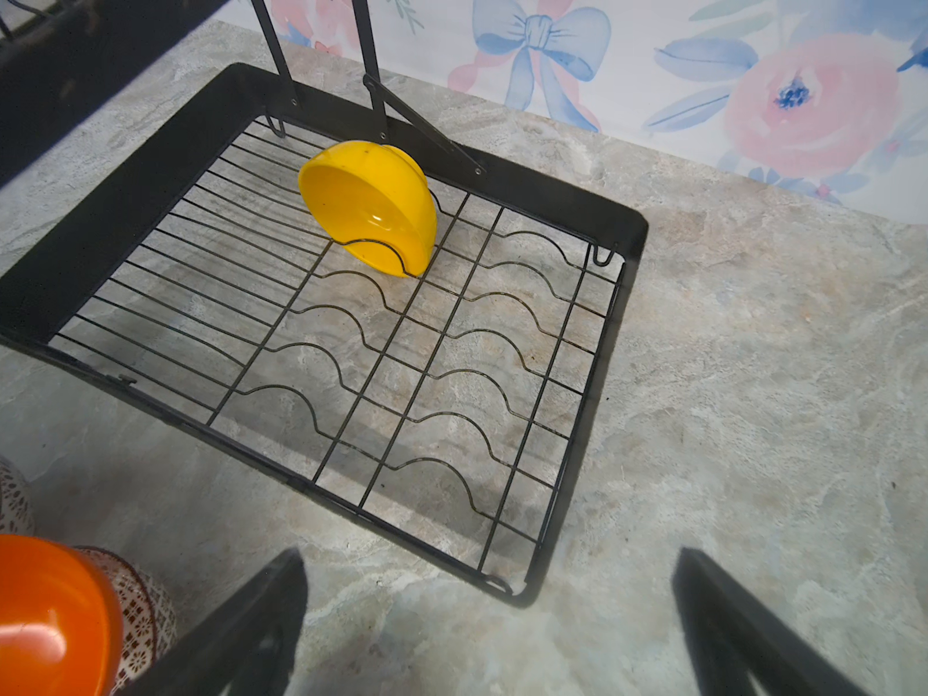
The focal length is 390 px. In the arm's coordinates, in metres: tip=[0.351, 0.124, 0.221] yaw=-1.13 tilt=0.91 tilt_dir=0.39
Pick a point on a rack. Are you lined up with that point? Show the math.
Rack: pixel (122, 198)
Going straight down, the gripper lands at: (470, 554)
Error right in the picture: about -0.288 m
Error up in the picture: about 0.247 m
Picture right, in the arm's axes = (cos(yaw), sin(yaw)) = (cos(-1.13), sin(-1.13)) = (0.427, -0.904)
Picture up, in the arm's axes = (-sin(yaw), cos(yaw)) = (0.904, 0.427)
Move = error right * picture right + error up * picture up = -0.288 * (0.427, -0.904) + 0.247 * (0.904, 0.427) = (0.100, 0.366) m
Target = tip + move = (0.351, 0.124) + (0.100, 0.366) = (0.451, 0.490) m
Distance to move = sqrt(0.100^2 + 0.366^2) = 0.379 m
Lined up (within 0.02 m)? 0.379 >= 0.02, so no
